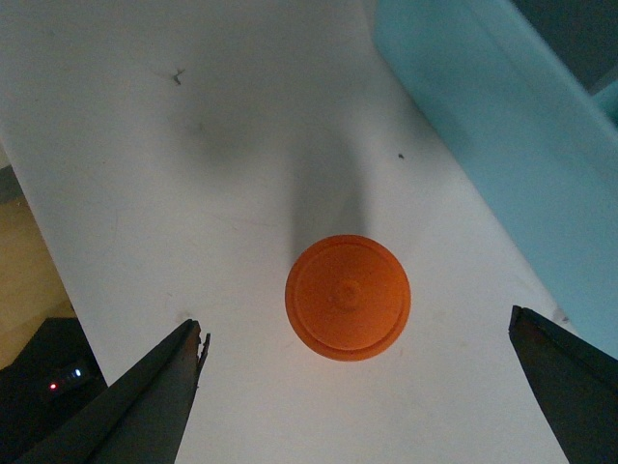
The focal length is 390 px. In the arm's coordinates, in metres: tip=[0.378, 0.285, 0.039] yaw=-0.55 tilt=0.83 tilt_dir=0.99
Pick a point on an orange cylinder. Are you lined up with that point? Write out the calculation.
Orange cylinder: at (348, 297)
Where the gripper would land, going straight down: (328, 331)
Gap right in the image ~ 0.007 m
Gap up in the image ~ 0.012 m
Image right, in the arm's axes = (cos(yaw), sin(yaw)) = (cos(-0.55), sin(-0.55)) = (0.853, -0.523)
Image up, in the arm's axes = (-sin(yaw), cos(yaw)) = (0.523, 0.853)
Move = gap right * image right + gap up * image up = 0.007 * (0.853, -0.523) + 0.012 * (0.523, 0.853) = (0.012, 0.007) m
Goal = tip + move = (0.378, 0.285) + (0.012, 0.007) = (0.390, 0.292) m
Length of the move = sqrt(0.012**2 + 0.007**2) = 0.014 m
Lined up (within 0.02 m)? 0.014 < 0.02, so yes
